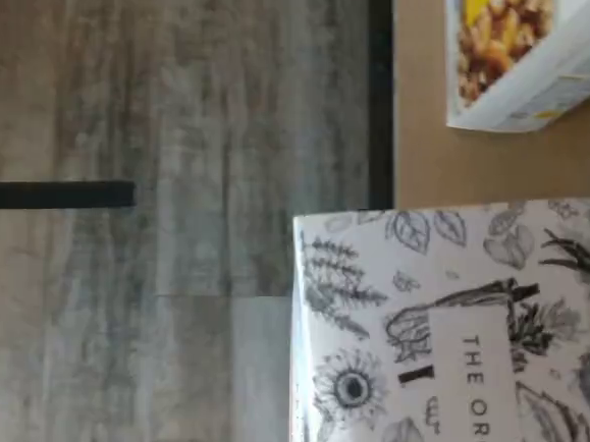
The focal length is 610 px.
quick q: pixel (x=409, y=196) farther from cam than pixel (x=363, y=28)? Answer yes or no.
no

Camera distance of pixel (x=53, y=71) in mm? A rough figure will do. Tell me briefly.
Approximately 443 millimetres.

Where along the depth axis is pixel (x=199, y=282), counting from the camera in mm? A rough figure will do. Tell me briefly.
Estimated at 425 millimetres.

How far away from the viewer does pixel (x=3, y=61) sit in mm? A rough figure will do. Tell me briefly.
Looks like 441 millimetres.

Report the depth value at pixel (x=418, y=66). Measure in mm. A rough figure will do. Tell me briefly.
389 millimetres from the camera.

What is the direct line distance between pixel (x=199, y=282) and pixel (x=56, y=59) in mm? A rough figure will do. Tell me briefly.
approx 190 millimetres

